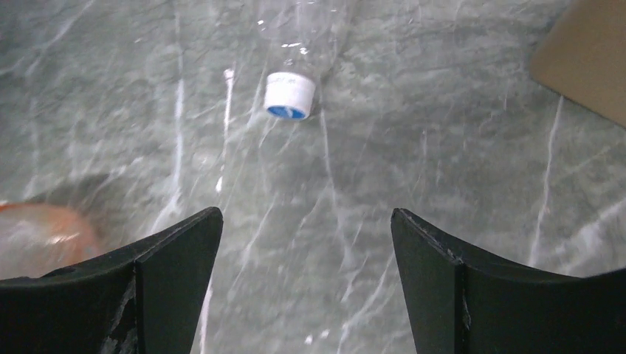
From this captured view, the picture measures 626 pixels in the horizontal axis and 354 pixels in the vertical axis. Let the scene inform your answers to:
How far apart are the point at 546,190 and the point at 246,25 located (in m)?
0.24

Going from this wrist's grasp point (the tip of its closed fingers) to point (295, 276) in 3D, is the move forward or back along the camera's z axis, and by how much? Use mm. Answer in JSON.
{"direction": "forward", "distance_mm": 56}

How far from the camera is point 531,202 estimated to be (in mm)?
193

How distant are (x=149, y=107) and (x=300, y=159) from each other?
12.8 cm

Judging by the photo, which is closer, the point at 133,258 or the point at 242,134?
the point at 133,258

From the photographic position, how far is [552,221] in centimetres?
18.9

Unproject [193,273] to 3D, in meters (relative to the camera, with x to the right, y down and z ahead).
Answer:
(-0.046, 0.036, 0.117)

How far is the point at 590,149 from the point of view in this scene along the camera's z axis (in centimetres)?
19.4

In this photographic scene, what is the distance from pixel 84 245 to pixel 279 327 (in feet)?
0.48

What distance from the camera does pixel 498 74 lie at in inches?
8.31

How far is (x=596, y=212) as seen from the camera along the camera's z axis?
187mm

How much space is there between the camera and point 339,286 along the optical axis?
200 mm

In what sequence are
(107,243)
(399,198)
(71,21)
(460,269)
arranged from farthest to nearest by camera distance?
(71,21), (107,243), (399,198), (460,269)

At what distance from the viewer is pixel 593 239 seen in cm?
18.4

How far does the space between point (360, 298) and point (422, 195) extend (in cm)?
7.5

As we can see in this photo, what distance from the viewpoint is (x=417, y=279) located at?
11.1 cm

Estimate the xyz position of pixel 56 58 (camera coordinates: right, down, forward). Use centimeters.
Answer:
(-22.2, -9.9, 26.7)

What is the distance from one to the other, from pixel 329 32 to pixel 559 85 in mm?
151

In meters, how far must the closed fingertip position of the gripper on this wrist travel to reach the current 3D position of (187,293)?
0.06

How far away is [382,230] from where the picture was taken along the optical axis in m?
0.20

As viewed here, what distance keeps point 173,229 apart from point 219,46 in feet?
0.60

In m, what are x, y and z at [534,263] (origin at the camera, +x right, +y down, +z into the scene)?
(0.127, 0.052, 0.187)

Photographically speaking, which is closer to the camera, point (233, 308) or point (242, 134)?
point (233, 308)

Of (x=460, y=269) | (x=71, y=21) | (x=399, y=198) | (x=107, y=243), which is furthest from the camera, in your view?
(x=71, y=21)

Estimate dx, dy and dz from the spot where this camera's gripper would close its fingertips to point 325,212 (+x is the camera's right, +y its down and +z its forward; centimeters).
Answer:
(1.0, 0.5, 6.1)

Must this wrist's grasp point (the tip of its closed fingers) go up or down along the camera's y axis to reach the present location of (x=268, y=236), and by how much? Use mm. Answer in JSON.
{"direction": "down", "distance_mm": 22}

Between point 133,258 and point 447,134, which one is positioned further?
point 447,134
